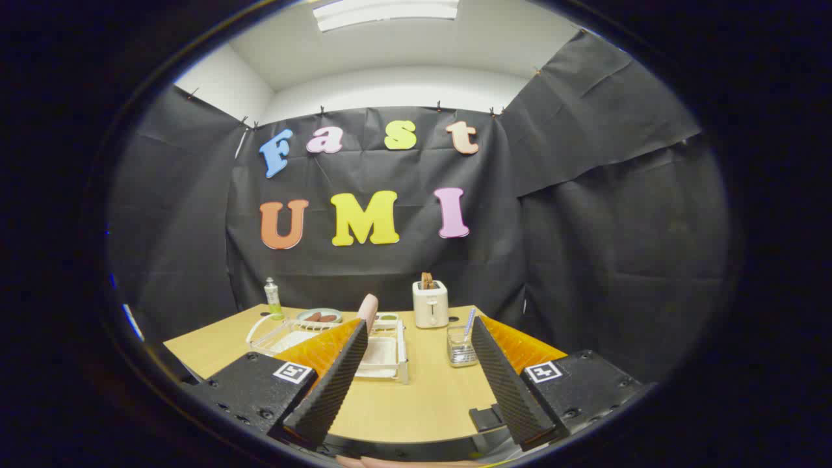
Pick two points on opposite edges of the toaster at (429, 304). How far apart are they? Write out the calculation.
True span ~ 12.0 cm
Edges: (413, 305), (447, 303)
Apparent span = sqrt((447 - 413)**2 + (305 - 303)**2) = 34 px
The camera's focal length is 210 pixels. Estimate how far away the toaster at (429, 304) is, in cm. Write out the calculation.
Distance = focal length * true span / apparent span = 210 * 12.0 / 34 = 74.1 cm
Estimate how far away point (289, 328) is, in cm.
55.7
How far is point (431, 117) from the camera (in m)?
1.135
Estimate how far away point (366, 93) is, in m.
1.143
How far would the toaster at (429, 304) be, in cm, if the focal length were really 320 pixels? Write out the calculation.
Distance = focal length * true span / apparent span = 320 * 12.0 / 34 = 112.9 cm
